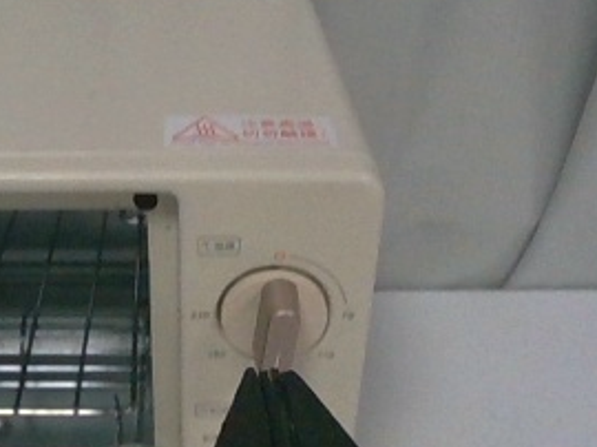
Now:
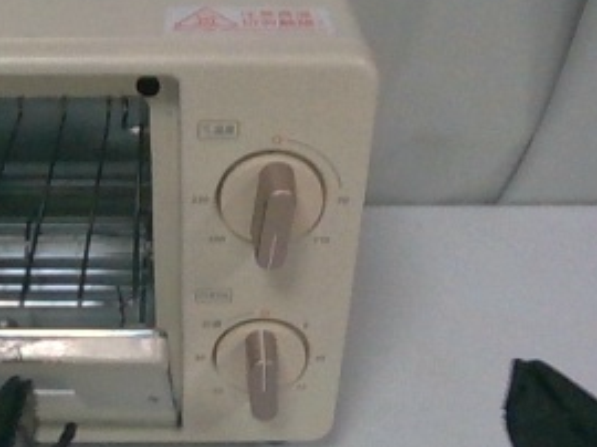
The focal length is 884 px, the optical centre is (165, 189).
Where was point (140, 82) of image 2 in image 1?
[137, 197]
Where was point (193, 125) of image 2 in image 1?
[193, 240]
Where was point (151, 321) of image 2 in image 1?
[149, 439]
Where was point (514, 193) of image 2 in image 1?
[521, 277]
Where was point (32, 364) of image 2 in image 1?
out of view
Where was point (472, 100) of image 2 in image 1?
[477, 186]
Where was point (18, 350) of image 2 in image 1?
out of view
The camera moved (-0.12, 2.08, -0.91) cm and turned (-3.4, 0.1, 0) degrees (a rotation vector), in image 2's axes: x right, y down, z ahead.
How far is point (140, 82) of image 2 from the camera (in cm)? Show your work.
Match in image 1: (137, 197)
Lens distortion: small
Corrected for the turn = (137, 197) rotated by (3.4, -0.1, 0) degrees = (135, 145)
Disparity in y = 145 − 82 = 63 px
Pixels from centre = 145 − 189 = -44 px
Depth = (focal length × move down − pixels from centre × move ahead) / disparity = (884 × 2.08 − (-44) × (-0.91)) / 63 = (1838.72 − 40.04) / 63 = 1798.68 / 63 = 28.6 cm
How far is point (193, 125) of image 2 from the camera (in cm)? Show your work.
Match in image 1: (193, 240)
Lens distortion: small
Corrected for the turn = (193, 240) rotated by (3.4, -0.1, 0) degrees = (191, 187)
Disparity in y = 187 − 125 = 62 px
Pixels from centre = 187 − 189 = -2 px
Depth = (focal length × move down − pixels from centre × move ahead) / disparity = (884 × 2.08 − (-2) × (-0.91)) / 62 = (1838.72 − 1.82) / 62 = 1836.9 / 62 = 29.6 cm
